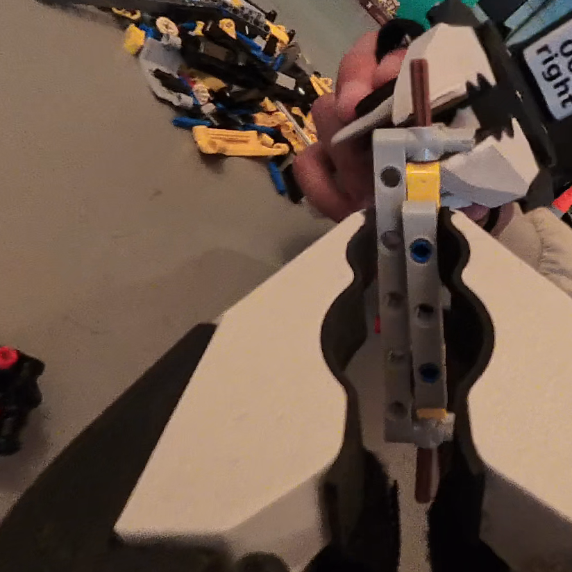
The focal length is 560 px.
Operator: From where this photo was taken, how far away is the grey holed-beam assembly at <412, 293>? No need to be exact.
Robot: Roughly 5 inches.
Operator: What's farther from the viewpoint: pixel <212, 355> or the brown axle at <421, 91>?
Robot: The brown axle at <421, 91>.
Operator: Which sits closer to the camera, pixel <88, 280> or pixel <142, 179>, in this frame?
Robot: Pixel <88, 280>.
